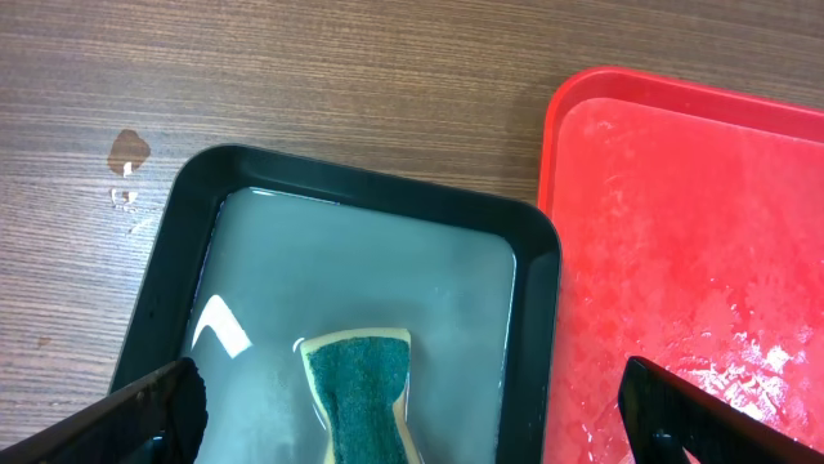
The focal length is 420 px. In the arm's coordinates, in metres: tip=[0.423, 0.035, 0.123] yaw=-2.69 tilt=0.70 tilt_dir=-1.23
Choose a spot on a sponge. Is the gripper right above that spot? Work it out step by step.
Sponge: at (361, 395)
Going straight down, the gripper lands at: (390, 356)
Gap right in the image ≈ -0.013 m
Gap up in the image ≈ -0.017 m
Image right, in the arm's axes = (cos(yaw), sin(yaw)) = (cos(-2.69), sin(-2.69)) = (-0.900, -0.436)
Image up, in the arm's axes = (-sin(yaw), cos(yaw)) = (0.436, -0.900)
Move = gap right × image right + gap up × image up = -0.013 × (-0.900, -0.436) + (-0.017) × (0.436, -0.900) = (0.004, 0.021) m
Target = tip + move = (0.423, 0.035) + (0.004, 0.021) = (0.427, 0.056) m
Distance to move = √(0.004² + 0.021²) = 0.021 m
Lined up (within 0.02 m)? 0.021 ≥ 0.02, so no
